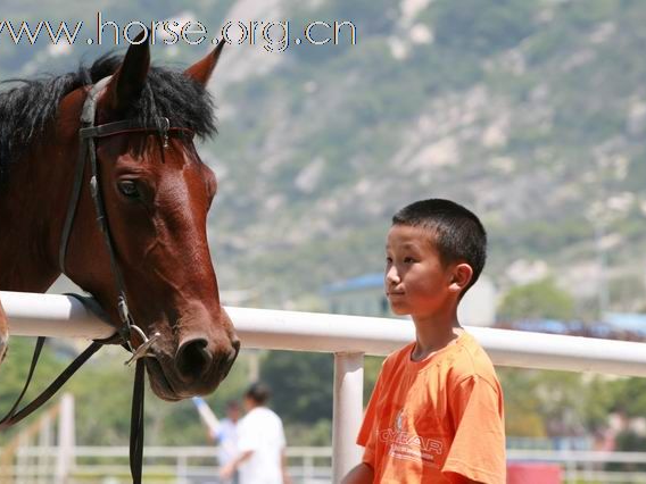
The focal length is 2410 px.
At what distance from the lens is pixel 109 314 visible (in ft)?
17.3

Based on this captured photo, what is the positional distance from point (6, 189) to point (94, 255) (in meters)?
0.55

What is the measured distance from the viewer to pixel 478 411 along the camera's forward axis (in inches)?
174

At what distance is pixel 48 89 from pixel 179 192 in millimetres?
806

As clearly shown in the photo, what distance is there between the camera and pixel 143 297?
17.7 ft

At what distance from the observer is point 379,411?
480 centimetres

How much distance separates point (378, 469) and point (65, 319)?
27.0 inches

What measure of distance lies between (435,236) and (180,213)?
2.89 feet

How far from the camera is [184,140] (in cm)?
576

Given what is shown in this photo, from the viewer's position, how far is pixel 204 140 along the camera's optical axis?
20.0ft

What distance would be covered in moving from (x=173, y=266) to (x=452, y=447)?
1158 mm

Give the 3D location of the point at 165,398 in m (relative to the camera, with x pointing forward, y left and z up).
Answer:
(5.23, 0.34, -0.34)

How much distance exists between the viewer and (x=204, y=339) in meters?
5.10

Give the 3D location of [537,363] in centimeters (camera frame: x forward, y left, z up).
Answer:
(557, -50, -28)

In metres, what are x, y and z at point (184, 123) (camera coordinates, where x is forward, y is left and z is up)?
(5.81, 0.33, 0.29)

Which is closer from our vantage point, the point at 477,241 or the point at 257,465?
the point at 477,241

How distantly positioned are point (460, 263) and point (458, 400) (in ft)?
1.25

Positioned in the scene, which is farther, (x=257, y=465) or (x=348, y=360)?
(x=257, y=465)

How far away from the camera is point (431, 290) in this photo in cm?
475

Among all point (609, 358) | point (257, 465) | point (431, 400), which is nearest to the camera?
point (431, 400)

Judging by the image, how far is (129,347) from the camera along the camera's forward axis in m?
5.40

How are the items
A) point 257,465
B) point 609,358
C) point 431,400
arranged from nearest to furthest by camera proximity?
point 431,400 → point 609,358 → point 257,465

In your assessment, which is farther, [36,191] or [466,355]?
[36,191]
